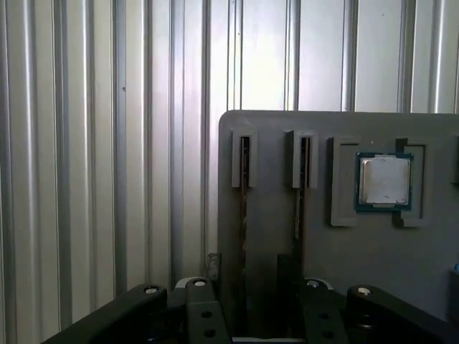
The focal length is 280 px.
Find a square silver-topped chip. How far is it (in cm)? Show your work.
Pixel: (384, 173)
Edges: (383, 207), (386, 154)
Size in the image = √((386 − 383)² + (207 − 154)²) = 53 px
Real size ≈ 3.3 cm
Depth = focal length × real size / size in the image = 280 × 3.3 / 53 = 17.4 cm
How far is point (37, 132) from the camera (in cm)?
19.1
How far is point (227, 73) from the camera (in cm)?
19.0
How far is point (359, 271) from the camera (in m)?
0.19
